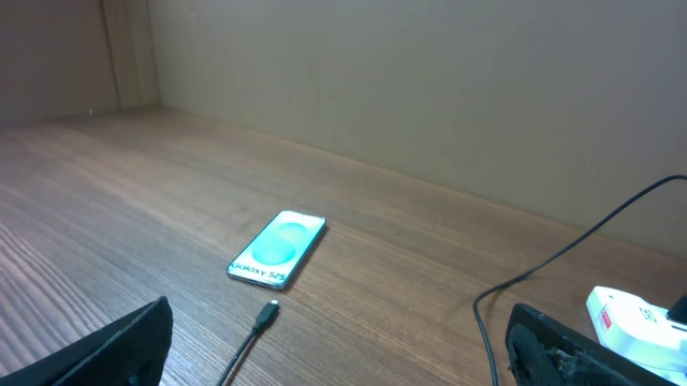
Tell me which way, left or right, the TCP should go for the phone.
(A) right
(B) left
B
Depth estimate for the phone, please.
(A) 0.386 metres
(B) 0.834 metres
(C) 0.179 metres
A
